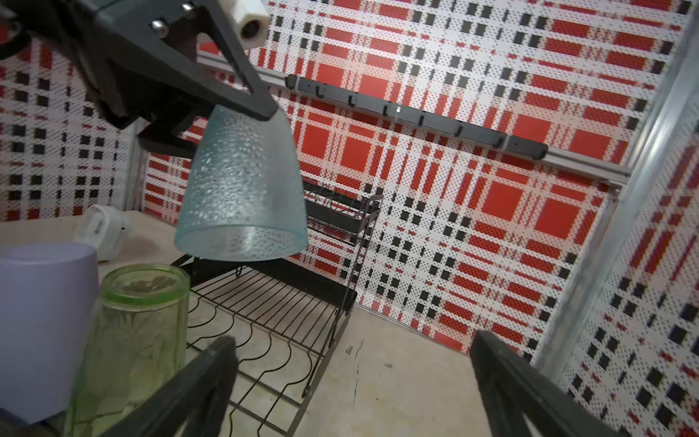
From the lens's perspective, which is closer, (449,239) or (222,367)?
(222,367)

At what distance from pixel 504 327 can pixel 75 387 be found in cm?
70.6

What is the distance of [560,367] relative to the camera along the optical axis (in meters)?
0.523

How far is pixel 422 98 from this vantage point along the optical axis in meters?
0.568

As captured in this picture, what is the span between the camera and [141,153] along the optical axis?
745 mm

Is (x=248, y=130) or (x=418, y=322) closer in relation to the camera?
(x=248, y=130)

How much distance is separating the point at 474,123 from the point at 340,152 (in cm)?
31.8

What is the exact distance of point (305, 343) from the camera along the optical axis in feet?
1.342

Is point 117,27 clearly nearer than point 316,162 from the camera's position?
Yes

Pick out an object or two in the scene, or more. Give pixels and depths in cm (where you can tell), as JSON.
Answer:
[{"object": "lavender tumbler", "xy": [41, 325]}, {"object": "dish rack", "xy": [302, 302], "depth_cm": 52.5}, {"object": "upturned green tumbler", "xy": [132, 332], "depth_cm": 18.8}, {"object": "small teal cup", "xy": [242, 197], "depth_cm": 13.1}]

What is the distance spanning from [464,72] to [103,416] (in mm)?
714

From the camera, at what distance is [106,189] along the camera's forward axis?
2.322ft

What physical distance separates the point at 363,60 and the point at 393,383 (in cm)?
63.8

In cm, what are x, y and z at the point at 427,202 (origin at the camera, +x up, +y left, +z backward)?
(2.5, -18.0, -60.2)

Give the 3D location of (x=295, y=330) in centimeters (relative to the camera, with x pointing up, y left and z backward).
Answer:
(-19.4, 10.4, -43.3)

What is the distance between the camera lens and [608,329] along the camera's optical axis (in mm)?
453

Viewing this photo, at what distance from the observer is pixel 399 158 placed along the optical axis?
1.978 ft

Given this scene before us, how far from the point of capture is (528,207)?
1.790ft
